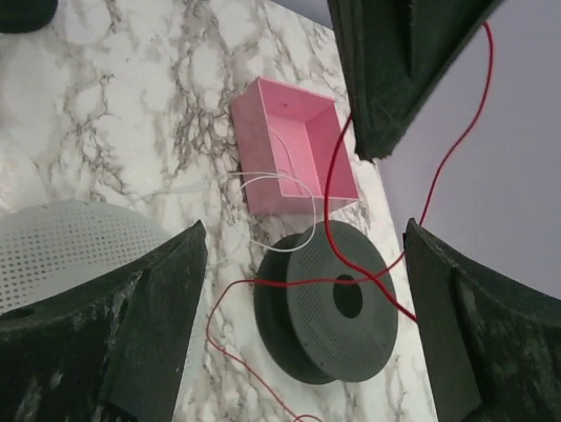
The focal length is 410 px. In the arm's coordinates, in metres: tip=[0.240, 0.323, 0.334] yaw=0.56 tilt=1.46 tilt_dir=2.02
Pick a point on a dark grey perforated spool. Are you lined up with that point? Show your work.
Dark grey perforated spool: at (343, 326)
Spot straight below the gripper: (48, 347)
Offset right in the image ~ 0.287 m
Offset up in the image ~ 0.047 m
Image right, in the arm's axes = (cos(yaw), sin(yaw)) = (cos(0.56), sin(0.56)) = (0.847, 0.531)
Image up, in the arm's axes = (-sin(yaw), cos(yaw)) = (-0.531, 0.847)
Move = offset right * image right + offset up * image up = 0.287 * (0.847, 0.531) + 0.047 * (-0.531, 0.847) = (0.218, 0.192) m
Target = tip + move = (0.240, 0.323) + (0.218, 0.192) = (0.458, 0.515) m
Length of the move = sqrt(0.218**2 + 0.192**2) = 0.290 m
Lined up (within 0.02 m)? 0.290 >= 0.02, so no
